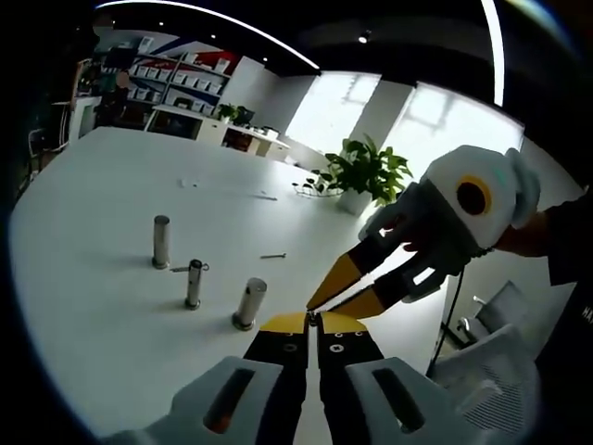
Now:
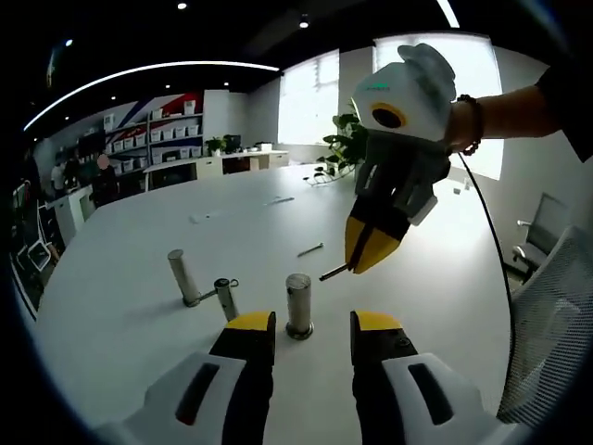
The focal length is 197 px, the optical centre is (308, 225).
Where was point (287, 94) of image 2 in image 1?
[315, 93]
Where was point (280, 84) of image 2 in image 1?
[312, 82]
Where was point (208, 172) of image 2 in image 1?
[209, 136]
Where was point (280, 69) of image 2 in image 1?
[319, 69]
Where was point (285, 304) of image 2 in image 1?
[239, 298]
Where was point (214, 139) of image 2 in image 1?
[229, 105]
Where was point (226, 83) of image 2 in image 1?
[265, 59]
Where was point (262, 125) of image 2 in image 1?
[278, 112]
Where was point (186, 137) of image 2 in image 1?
[205, 92]
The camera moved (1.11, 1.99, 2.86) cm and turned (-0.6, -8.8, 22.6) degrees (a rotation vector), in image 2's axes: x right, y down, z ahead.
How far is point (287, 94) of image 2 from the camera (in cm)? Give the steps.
Match in image 1: (315, 93)
Lens distortion: too large to triangulate
Depth ~ 368.0 cm
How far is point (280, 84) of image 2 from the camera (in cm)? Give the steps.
Match in image 1: (312, 82)
Lens distortion: too large to triangulate
Depth ~ 373.5 cm
